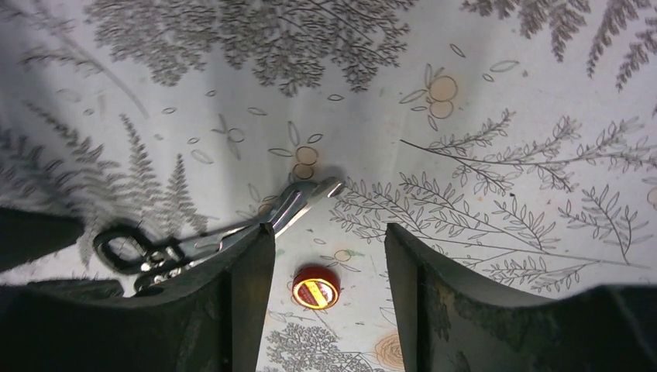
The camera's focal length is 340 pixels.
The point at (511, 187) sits 14.5 cm from the camera.
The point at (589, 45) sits 11.4 cm from the camera.
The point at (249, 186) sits 15.7 cm from the camera.
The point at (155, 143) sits 15.0 cm from the camera.
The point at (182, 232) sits 17.6 cm from the camera.
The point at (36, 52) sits 13.3 cm from the camera.
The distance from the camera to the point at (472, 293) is 7.2 cm.
